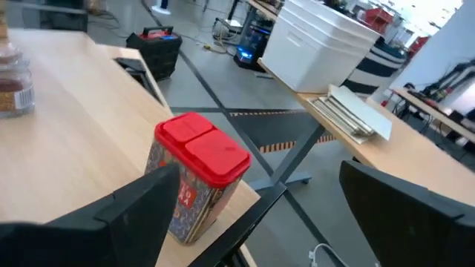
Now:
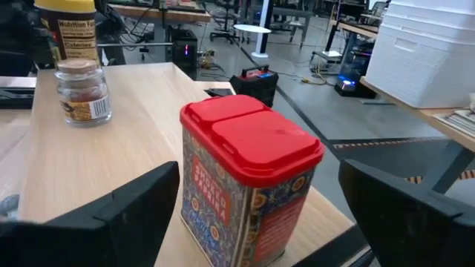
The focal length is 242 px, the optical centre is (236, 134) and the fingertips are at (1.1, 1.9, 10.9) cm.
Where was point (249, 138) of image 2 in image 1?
[211, 156]
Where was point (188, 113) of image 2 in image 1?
[162, 133]
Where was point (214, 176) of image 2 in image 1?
[184, 178]
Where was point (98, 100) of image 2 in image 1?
[24, 90]
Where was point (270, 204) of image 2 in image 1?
[222, 195]
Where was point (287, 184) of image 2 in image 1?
[232, 182]
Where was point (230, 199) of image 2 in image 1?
[196, 193]
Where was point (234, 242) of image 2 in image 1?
[195, 218]
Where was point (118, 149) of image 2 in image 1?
[58, 142]
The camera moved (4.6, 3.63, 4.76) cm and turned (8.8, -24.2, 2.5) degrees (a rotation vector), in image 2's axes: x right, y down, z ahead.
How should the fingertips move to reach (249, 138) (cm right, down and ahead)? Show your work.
Same point in image 1: (211, 156)
Lens distortion: small
With the camera's turn undone = (211, 156) rotated by (-8.8, 24.2, -2.5) degrees = (319, 196)
Parallax in x = 319 - 249 = 70 px
Pixels from centre = 319 - 236 = 83 px
Depth = (focal length * move right - pixels from centre * move ahead) / parallax = (242 * 4.6 - 83 * 4.76) / 70 = (1113.2 - 395.08) / 70 = 718.12 / 70 = 10.3 cm
Right of the camera = (x - centre x) * depth / focal length = (249 - 236) * 10.3 / 242 = 0.6 cm
Down from the camera = (y - centre y) * depth / focal length = (138 - 134) * 10.3 / 242 = 0.2 cm
From the fingertips = (right, down, depth) - fingertips = (0.6, 0.2, 10.3) - (1.1, 1.9, 10.9) = (-0.5, -1.7, -0.6) cm
Is that point where the fingertips would close? no
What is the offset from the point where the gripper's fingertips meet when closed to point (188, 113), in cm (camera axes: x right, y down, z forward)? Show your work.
Same point in image 1: (162, 133)
Lens distortion: small
With the camera's turn undone = (162, 133) rotated by (-8.8, 24.2, -2.5) degrees = (267, 171)
Parallax in x = 267 - 188 = 79 px
Pixels from centre = 267 - 236 = 31 px
Depth = (focal length * move right - pixels from centre * move ahead) / parallax = (242 * 4.6 - 31 * 4.76) / 79 = (1113.2 - 147.56) / 79 = 965.64 / 79 = 12.2 cm
Right of the camera = (x - centre x) * depth / focal length = (188 - 236) * 12.2 / 242 = -2.4 cm
Down from the camera = (y - centre y) * depth / focal length = (113 - 134) * 12.2 / 242 = -1.1 cm
From the fingertips = (right, down, depth) - fingertips = (-2.4, -1.1, 12.2) - (1.1, 1.9, 10.9) = (-3.5, -3.0, 1.3) cm
Is that point where the fingertips would close? no
